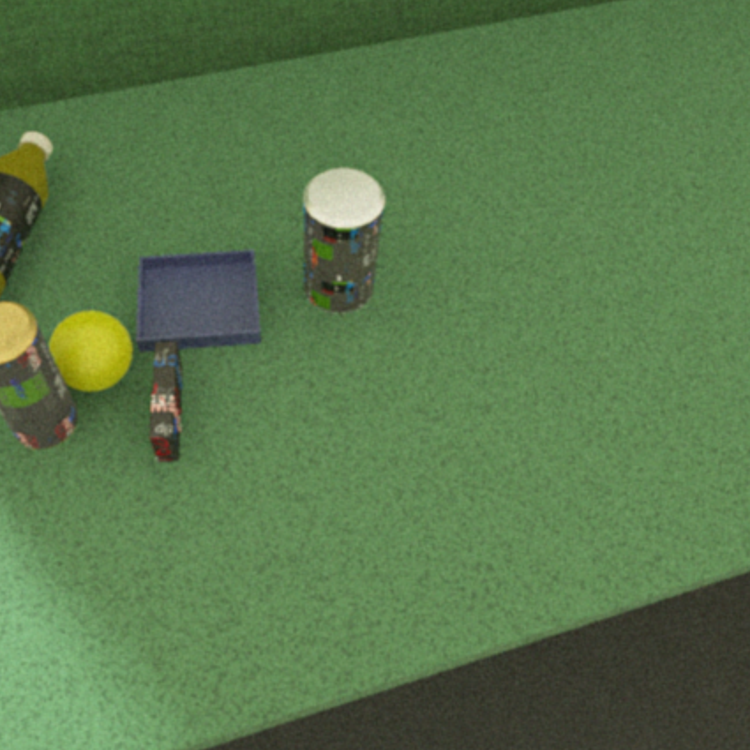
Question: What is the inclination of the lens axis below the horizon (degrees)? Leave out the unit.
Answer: 57

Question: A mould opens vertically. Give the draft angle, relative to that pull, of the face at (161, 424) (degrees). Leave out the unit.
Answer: 90

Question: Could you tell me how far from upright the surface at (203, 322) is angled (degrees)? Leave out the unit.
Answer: 90

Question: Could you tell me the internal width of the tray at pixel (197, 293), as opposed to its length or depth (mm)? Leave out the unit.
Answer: 90

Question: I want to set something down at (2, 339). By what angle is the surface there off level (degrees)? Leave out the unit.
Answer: 0

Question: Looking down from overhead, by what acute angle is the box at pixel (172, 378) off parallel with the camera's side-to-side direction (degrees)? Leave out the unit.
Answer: 84

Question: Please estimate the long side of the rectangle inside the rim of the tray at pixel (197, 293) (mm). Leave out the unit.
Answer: 101

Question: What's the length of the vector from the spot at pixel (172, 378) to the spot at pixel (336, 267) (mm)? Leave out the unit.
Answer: 165

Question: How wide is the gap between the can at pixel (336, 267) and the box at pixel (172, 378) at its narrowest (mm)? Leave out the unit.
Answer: 132

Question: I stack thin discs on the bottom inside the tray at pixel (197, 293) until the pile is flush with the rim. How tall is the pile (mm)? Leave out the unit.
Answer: 14

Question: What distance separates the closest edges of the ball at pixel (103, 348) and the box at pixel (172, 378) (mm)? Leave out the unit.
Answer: 22

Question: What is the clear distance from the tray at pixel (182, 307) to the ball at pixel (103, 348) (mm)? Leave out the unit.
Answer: 9

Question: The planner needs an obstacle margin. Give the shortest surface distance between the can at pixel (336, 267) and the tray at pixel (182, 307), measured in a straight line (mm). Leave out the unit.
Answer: 43

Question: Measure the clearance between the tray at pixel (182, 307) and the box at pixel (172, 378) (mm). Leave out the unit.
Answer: 21

